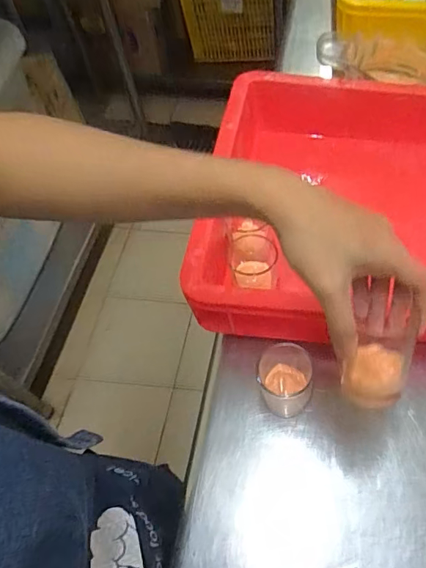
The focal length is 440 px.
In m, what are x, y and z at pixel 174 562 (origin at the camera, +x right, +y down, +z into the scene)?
(-0.031, 0.233, 0.357)

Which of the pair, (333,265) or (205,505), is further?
(205,505)

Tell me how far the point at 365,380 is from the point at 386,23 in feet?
2.127

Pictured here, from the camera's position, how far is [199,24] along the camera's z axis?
2.006 metres

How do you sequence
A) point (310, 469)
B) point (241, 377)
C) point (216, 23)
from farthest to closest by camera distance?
point (216, 23) > point (241, 377) > point (310, 469)

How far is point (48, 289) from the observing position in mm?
1356

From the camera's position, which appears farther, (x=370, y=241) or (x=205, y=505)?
(x=205, y=505)

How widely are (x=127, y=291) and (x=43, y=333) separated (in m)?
0.313

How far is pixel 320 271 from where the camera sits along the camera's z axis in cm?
24.7

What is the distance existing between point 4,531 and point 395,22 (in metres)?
0.802

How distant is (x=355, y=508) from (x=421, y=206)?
1.236 feet

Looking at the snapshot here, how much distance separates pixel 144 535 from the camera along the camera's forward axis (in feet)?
1.177

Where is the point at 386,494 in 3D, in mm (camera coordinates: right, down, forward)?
(152, 187, 350)

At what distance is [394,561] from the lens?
1.054 feet

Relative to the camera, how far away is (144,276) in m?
1.574

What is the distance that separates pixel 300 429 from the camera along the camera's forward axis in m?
0.397

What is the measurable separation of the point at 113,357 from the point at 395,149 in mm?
1097

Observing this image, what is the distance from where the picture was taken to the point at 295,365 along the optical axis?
404 mm

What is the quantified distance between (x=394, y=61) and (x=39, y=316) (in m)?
1.093

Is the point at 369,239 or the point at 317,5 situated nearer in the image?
the point at 369,239

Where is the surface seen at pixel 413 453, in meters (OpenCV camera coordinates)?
(0.184, 0.157, 0.365)

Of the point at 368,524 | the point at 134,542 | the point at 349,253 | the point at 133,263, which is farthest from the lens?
the point at 133,263

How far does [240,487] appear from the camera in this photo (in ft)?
1.251
